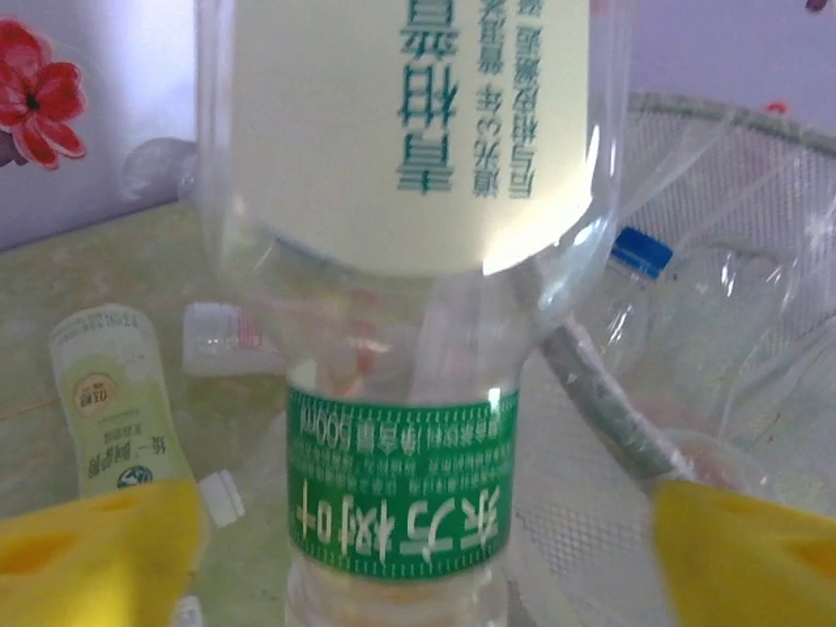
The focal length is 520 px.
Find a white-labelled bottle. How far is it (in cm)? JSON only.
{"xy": [225, 345], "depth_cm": 36.4}
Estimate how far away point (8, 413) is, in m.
0.35
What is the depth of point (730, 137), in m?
0.26
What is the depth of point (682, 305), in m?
0.29
